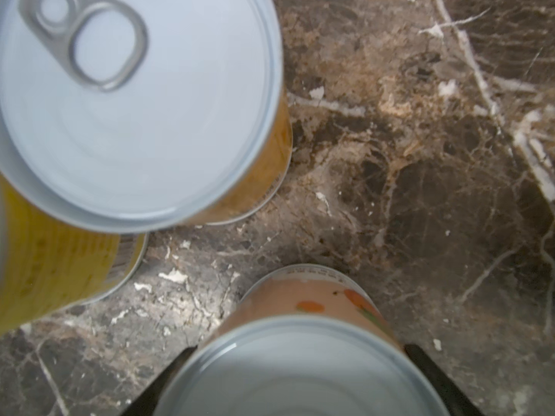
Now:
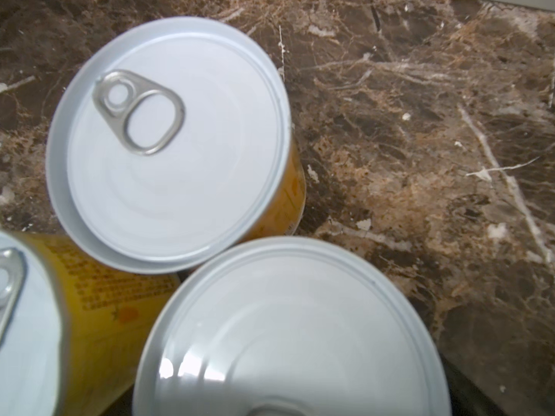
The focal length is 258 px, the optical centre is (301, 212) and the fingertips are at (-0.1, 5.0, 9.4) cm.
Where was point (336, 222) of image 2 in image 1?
[289, 93]
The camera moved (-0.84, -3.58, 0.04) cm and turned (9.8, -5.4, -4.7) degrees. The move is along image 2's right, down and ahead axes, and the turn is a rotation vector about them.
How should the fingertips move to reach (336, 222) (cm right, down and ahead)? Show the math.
Match in image 1: (289, 93)
Lens distortion: small, but non-square pixels can throw off triangulation
Depth ≈ 12.9 cm
Right of the camera = (x - centre x) · depth / focal length = (336 - 301) · 12.9 / 258 = 1.8 cm
Down from the camera = (y - centre y) · depth / focal length = (222 - 212) · 12.9 / 258 = 0.5 cm
Offset = (right, down, depth) - fingertips = (1.8, 0.5, 12.9) - (-0.1, 5.0, 9.4) = (1.9, -4.5, 3.5) cm
Would the fingertips close on that exact spot? no
